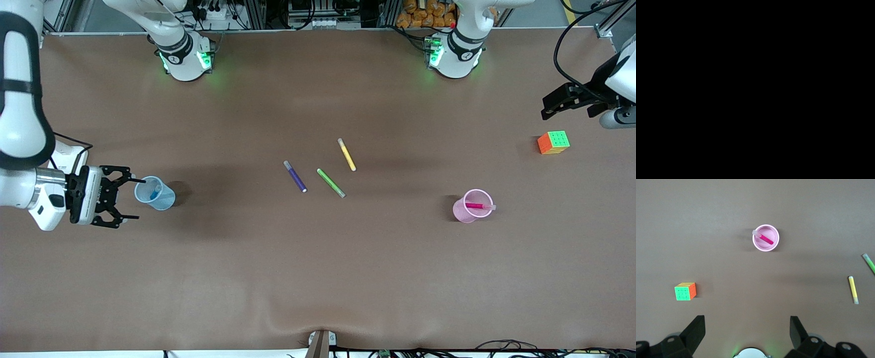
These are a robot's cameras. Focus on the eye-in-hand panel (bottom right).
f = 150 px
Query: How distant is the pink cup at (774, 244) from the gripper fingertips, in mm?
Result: ~386 mm
